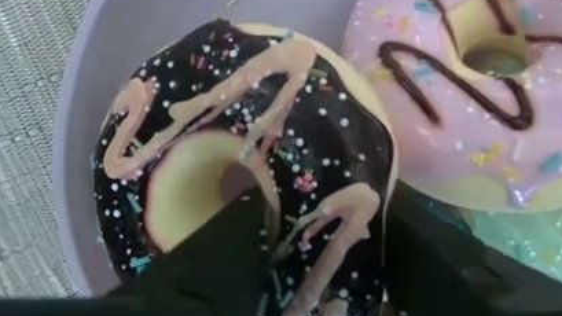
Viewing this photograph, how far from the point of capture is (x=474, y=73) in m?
0.109

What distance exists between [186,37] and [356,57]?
0.046 meters

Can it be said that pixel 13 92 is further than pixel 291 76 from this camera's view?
Yes

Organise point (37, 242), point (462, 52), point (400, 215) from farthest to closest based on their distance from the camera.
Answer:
point (37, 242)
point (462, 52)
point (400, 215)

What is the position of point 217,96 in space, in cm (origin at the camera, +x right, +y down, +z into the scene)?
(-1.4, -1.4, 9.8)

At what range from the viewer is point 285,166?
9.2 centimetres

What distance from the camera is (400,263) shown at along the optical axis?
87 mm

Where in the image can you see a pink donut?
[517, 58]

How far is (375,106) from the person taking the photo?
0.097 metres

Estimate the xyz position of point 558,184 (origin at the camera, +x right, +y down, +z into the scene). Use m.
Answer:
(0.061, 0.006, 0.098)

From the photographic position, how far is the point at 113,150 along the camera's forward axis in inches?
4.20

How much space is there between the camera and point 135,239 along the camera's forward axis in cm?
10.6

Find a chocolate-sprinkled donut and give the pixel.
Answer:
(242, 154)

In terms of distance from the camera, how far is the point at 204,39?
0.102 metres

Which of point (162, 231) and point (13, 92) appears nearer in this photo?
point (162, 231)

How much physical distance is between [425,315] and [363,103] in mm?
43

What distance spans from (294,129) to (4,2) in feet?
0.323

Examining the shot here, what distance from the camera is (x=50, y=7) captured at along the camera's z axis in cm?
13.0

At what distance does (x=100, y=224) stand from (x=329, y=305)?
5.9cm
